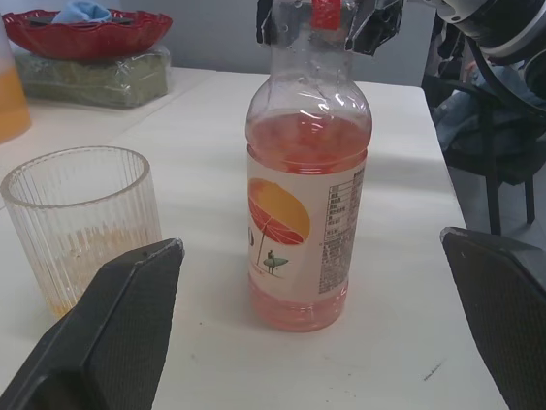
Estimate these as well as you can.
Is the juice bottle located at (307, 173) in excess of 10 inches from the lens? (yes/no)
no

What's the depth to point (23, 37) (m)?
0.509 meters

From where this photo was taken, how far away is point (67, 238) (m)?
0.177 meters

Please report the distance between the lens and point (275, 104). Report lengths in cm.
16.9 centimeters

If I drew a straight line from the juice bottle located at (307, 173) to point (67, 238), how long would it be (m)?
0.114 meters

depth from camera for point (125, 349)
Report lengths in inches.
2.6 inches

